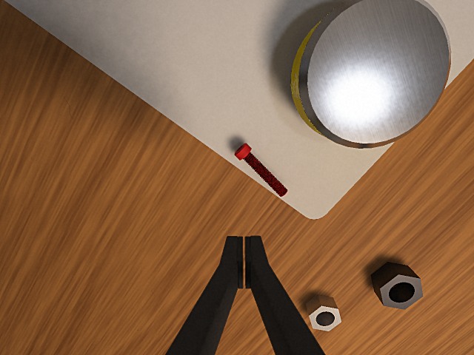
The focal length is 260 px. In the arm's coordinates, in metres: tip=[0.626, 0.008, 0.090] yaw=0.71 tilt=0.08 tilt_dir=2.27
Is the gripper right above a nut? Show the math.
Nut: at (325, 317)
Spot straight below the gripper: (243, 185)
Offset right in the image ≈ 0.073 m
Offset up in the image ≈ -0.128 m
Image right, in the arm's axes = (cos(yaw), sin(yaw)) = (cos(0.71), sin(0.71)) = (0.758, 0.652)
Image up, in the arm's axes = (-sin(yaw), cos(yaw)) = (-0.652, 0.758)
Move = offset right · image right + offset up · image up = 0.073 · (0.758, 0.652) + (-0.128) · (-0.652, 0.758) = (0.139, -0.049) m
Target = tip + move = (0.626, 0.008) + (0.139, -0.049) = (0.765, -0.041) m
Distance to move = √(0.139² + (-0.049)²) = 0.147 m
Lined up (within 0.02 m)? 0.147 ≥ 0.02, so no
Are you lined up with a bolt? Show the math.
Bolt: at (260, 168)
Spot straight below the gripper: (243, 185)
Offset right in the image ≈ 0.012 m
Offset up in the image ≈ 0.016 m
Image right, in the arm's axes = (cos(yaw), sin(yaw)) = (cos(0.71), sin(0.71)) = (0.758, 0.652)
Image up, in the arm's axes = (-sin(yaw), cos(yaw)) = (-0.652, 0.758)
Move = offset right · image right + offset up · image up = 0.012 · (0.758, 0.652) + 0.016 · (-0.652, 0.758) = (-0.001, 0.020) m
Target = tip + move = (0.626, 0.008) + (-0.001, 0.020) = (0.625, 0.028) m
Distance to move = √((-0.001)² + 0.020²) = 0.02002 m
Lined up (within 0.02 m)? 0.02002 ≥ 0.02, so no
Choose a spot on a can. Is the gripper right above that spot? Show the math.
Can: at (371, 71)
Spot straight below the gripper: (243, 185)
Offset right in the image ≈ 0.072 m
Offset up in the image ≈ 0.079 m
Image right, in the arm's axes = (cos(yaw), sin(yaw)) = (cos(0.71), sin(0.71)) = (0.758, 0.652)
Image up, in the arm's axes = (-sin(yaw), cos(yaw)) = (-0.652, 0.758)
Move = offset right · image right + offset up · image up = 0.072 · (0.758, 0.652) + 0.079 · (-0.652, 0.758) = (0.003, 0.107) m
Target = tip + move = (0.626, 0.008) + (0.003, 0.107) = (0.629, 0.115) m
Distance to move = √(0.003² + 0.107²) = 0.107 m
Lined up (within 0.02 m)? 0.107 ≥ 0.02, so no
